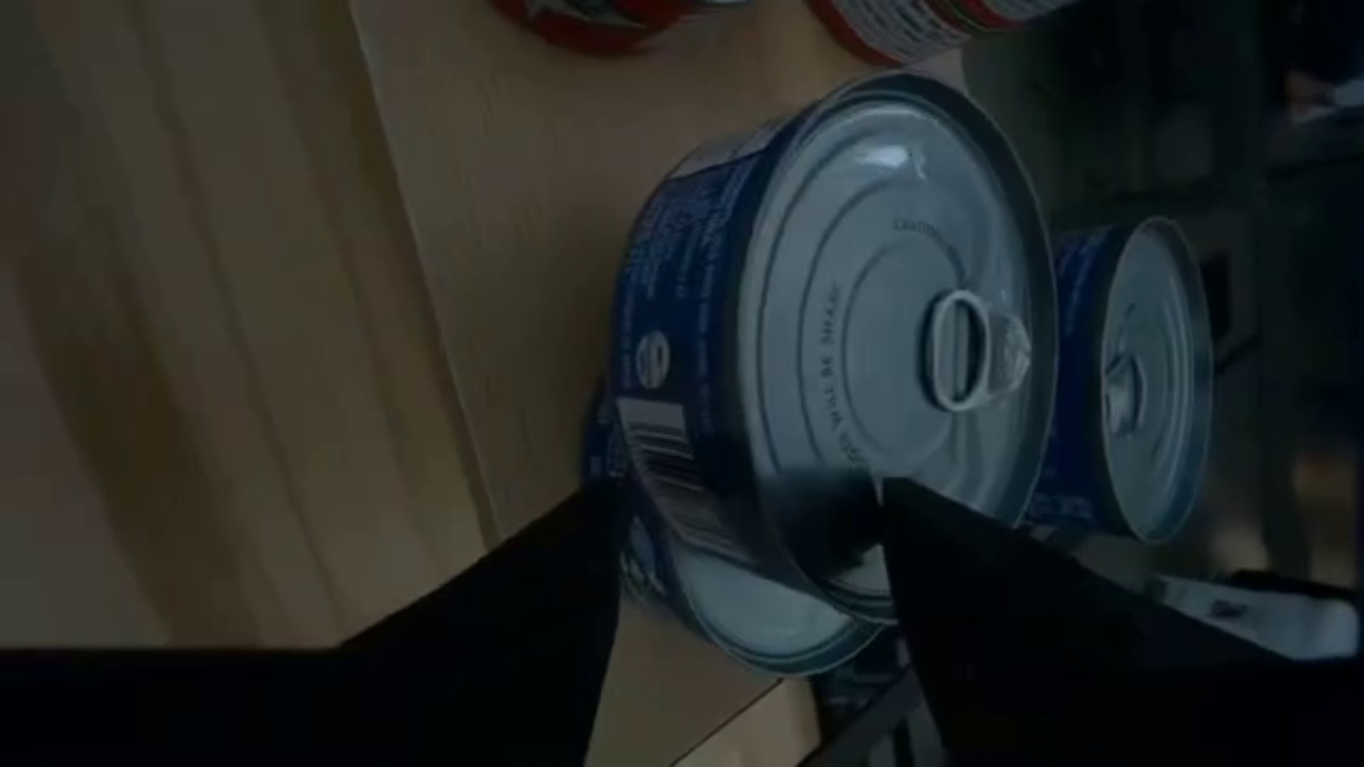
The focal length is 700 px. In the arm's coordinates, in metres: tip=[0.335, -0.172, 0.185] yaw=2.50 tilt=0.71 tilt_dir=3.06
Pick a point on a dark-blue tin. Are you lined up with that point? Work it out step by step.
Dark-blue tin: pixel (853, 363)
Going straight down, the gripper lands at: (751, 504)
Error right in the picture ≈ 0.008 m
Error up in the picture ≈ 0.022 m
Picture right, in the arm's axes = (cos(yaw), sin(yaw)) = (cos(2.50), sin(2.50)) = (-0.801, 0.598)
Picture up, in the arm's axes = (-sin(yaw), cos(yaw)) = (-0.598, -0.801)
Move = error right * picture right + error up * picture up = 0.008 * (-0.801, 0.598) + 0.022 * (-0.598, -0.801) = (-0.020, -0.013) m
Target = tip + move = (0.335, -0.172) + (-0.020, -0.013) = (0.315, -0.185) m
Length of the move = sqrt((-0.020)^2 + (-0.013)^2) = 0.024 m
Lined up (within 0.02 m)? 0.024 >= 0.02, so no
